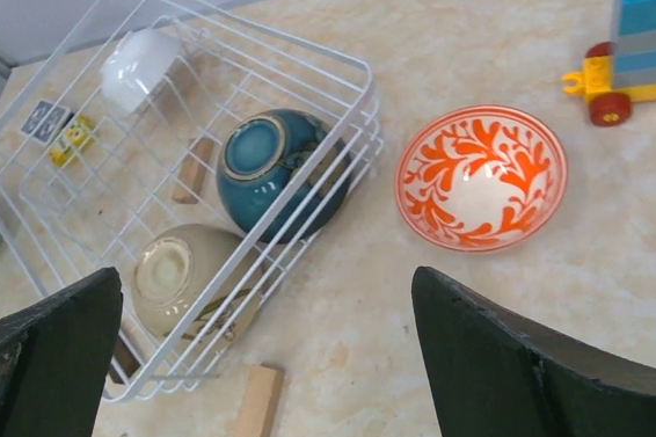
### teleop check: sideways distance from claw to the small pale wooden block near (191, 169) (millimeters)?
91 mm left

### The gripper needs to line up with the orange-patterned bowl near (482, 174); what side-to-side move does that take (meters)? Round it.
0.16 m right

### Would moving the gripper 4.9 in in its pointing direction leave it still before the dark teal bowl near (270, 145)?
Yep

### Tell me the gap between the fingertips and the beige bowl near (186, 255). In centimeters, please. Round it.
27 cm

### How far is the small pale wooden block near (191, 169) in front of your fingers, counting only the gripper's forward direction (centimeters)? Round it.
31 cm

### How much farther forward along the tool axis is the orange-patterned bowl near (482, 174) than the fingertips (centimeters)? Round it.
19 cm

